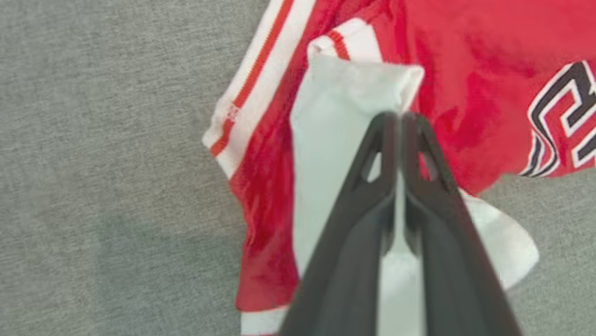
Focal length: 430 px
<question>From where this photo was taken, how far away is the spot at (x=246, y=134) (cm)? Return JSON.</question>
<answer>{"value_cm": 17.3}</answer>
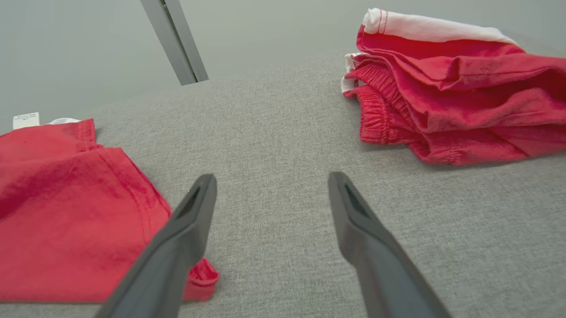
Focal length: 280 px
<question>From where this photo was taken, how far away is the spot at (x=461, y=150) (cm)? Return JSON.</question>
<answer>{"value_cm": 18.8}</answer>
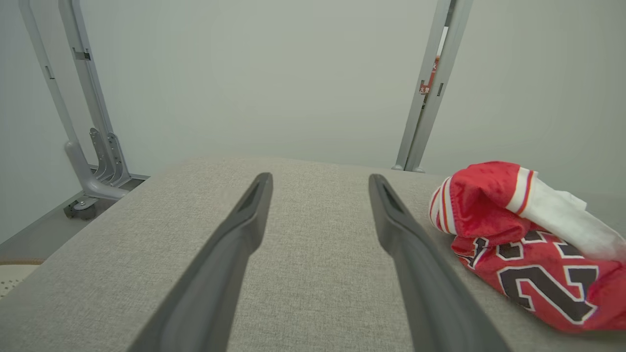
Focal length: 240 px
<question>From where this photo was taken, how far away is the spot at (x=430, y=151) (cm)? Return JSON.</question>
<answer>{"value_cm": 74.7}</answer>
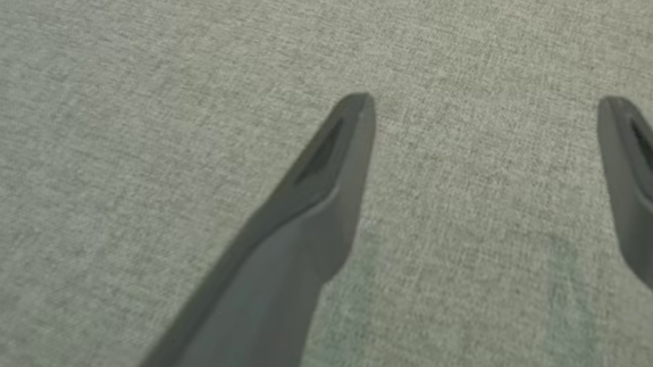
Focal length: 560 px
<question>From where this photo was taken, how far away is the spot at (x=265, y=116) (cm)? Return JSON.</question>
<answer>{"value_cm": 16.1}</answer>
